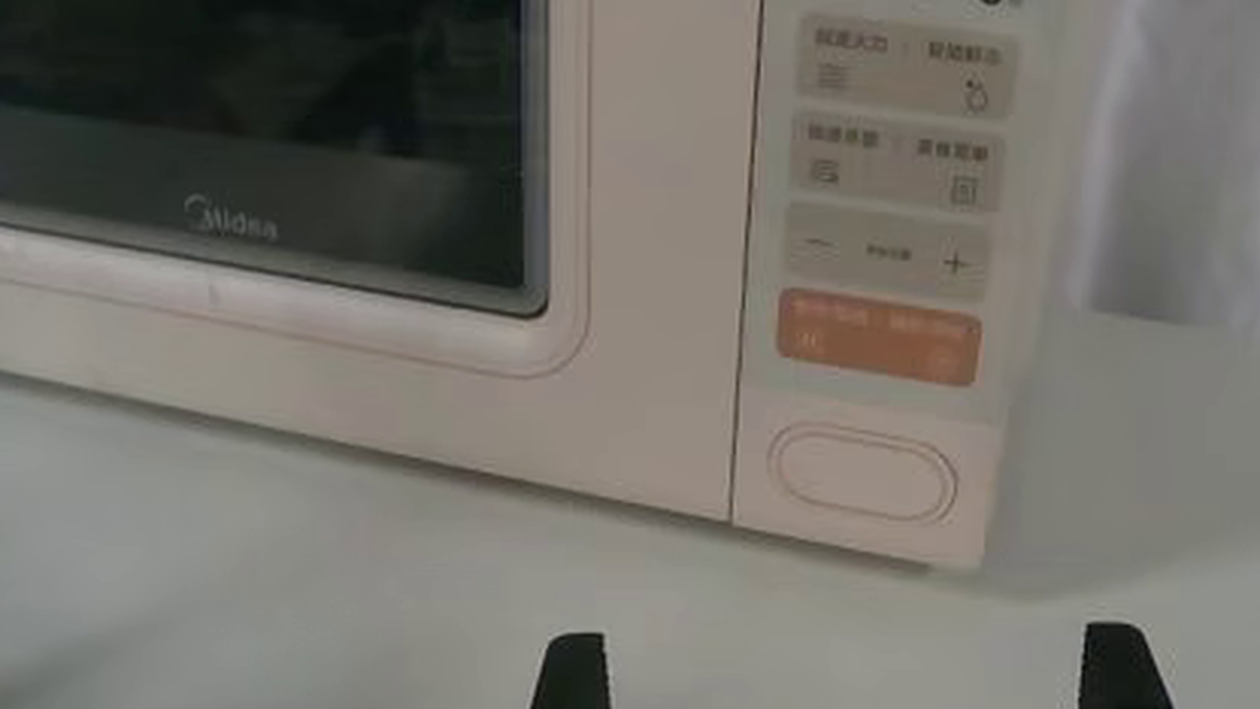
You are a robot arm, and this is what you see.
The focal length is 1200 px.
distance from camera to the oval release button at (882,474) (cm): 36.5
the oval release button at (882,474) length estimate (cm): 5.8
